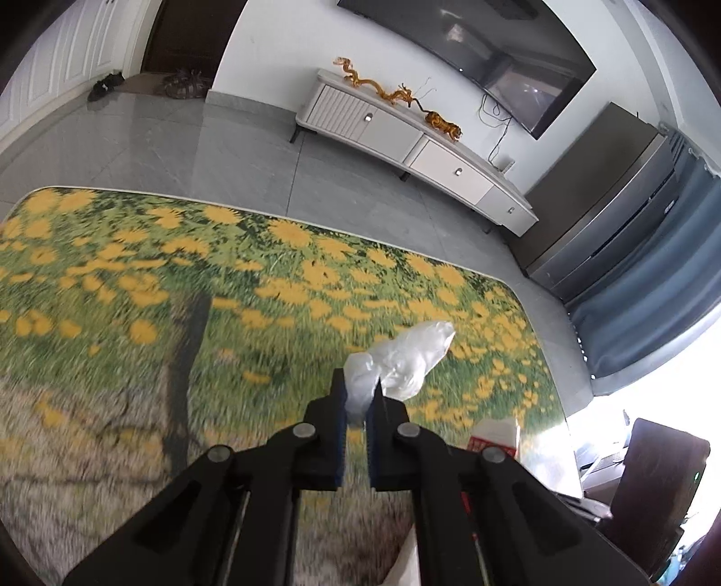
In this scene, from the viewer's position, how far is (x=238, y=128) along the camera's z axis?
1096 mm

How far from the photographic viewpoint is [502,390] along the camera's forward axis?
0.22 m

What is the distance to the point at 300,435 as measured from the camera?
7.1 centimetres

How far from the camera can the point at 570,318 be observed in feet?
6.63

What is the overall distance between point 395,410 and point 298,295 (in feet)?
0.35

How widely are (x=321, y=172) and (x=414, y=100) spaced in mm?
743

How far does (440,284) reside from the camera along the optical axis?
0.26 meters

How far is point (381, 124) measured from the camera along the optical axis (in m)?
1.18

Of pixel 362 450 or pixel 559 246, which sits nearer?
pixel 362 450

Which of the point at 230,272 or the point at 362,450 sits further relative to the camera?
the point at 230,272

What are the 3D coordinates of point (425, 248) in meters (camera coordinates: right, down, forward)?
(0.317, -0.259, 1.241)

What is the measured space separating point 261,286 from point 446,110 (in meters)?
1.76

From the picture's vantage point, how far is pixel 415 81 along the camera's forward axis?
1.17 metres

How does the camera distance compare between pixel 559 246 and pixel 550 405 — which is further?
pixel 559 246

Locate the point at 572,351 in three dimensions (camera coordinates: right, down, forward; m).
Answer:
(1.684, 0.370, 1.660)

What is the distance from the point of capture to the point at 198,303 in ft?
0.45

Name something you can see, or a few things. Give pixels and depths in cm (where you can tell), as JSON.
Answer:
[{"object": "crumpled clear plastic wrapper", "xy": [401, 361]}, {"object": "bag", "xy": [494, 437]}, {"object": "television", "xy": [487, 54]}, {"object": "flowered rug", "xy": [135, 289], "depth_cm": 11.9}, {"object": "white TV cabinet", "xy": [406, 140], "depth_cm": 125.5}]

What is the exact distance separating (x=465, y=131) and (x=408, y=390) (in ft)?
6.21
